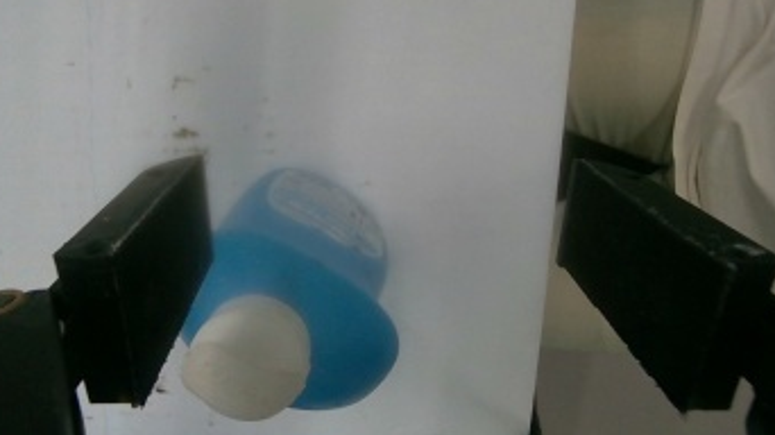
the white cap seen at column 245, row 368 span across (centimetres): 3.2
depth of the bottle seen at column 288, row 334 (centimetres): 13.6
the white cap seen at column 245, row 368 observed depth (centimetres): 12.7
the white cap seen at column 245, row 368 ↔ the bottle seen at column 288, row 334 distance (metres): 0.015
